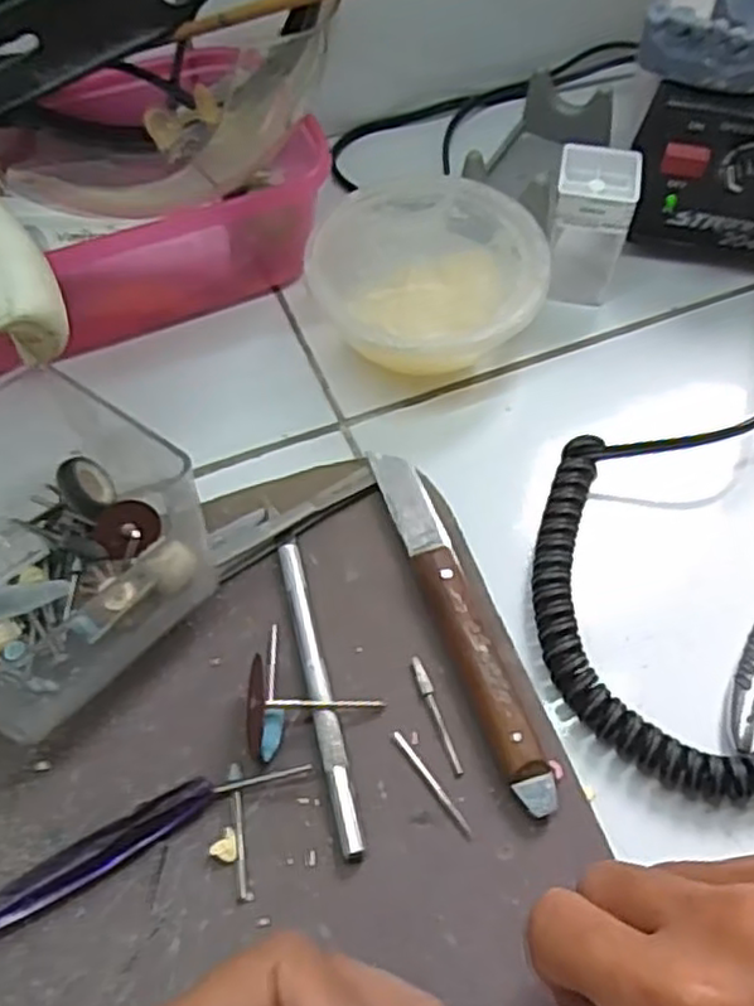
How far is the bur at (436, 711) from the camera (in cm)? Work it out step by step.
Edges: (413, 657), (460, 777)
Real size parallel to the image plane ≈ 4.5 cm
Apparent size = √((460 − 413)² + (777 − 657)²) = 129 px
Focal length ≈ 830 px
Depth = focal length × real size / apparent size = 830 × 4.5 / 129 = 29.0 cm
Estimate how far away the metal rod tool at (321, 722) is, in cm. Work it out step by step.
Edges: (288, 541), (355, 863)
Real size parallel to the image plane ≈ 11.6 cm
Apparent size = √((355 − 288)² + (863 − 541)²) = 329 px
Depth = focal length × real size / apparent size = 830 × 11.6 / 329 = 29.3 cm
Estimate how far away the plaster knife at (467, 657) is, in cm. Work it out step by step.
Edges: (384, 454), (549, 816)
Real size parallel to the image plane ≈ 14.6 cm
Apparent size = √((549 − 384)² + (816 − 454)²) = 398 px
Depth = focal length × real size / apparent size = 830 × 14.6 / 398 = 30.4 cm
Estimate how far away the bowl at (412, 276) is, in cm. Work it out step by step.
Edges: (304, 270), (551, 270)
Real size parallel to the image plane ≈ 11.1 cm
Apparent size = 551 − 304 = 247 px
Depth = focal length × real size / apparent size = 830 × 11.1 / 247 = 37.3 cm
